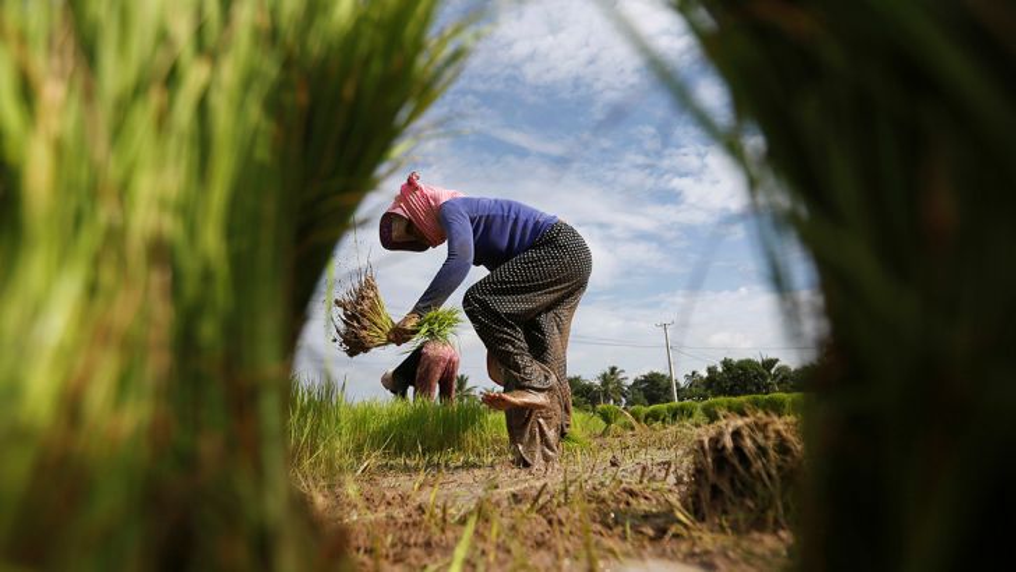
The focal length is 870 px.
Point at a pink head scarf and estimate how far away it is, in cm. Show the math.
Position in the image: (416, 212)
Opposite edges: (394, 249), (433, 187)
Apparent size = sqrt((433 - 394)**2 + (249 - 187)**2) = 73 px
Real size ~ 27.4 cm
Depth = focal length * real size / apparent size = 870 * 27.4 / 73 = 326.5 cm
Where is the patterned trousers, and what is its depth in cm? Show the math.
Position in the image: (535, 332)
Opposite edges: (529, 463), (554, 223)
Apparent size = sqrt((554 - 529)**2 + (463 - 223)**2) = 241 px
Real size ~ 88.6 cm
Depth = focal length * real size / apparent size = 870 * 88.6 / 241 = 319.8 cm
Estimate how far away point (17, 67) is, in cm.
109.5
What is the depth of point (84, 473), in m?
1.031
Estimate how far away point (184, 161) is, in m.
1.117
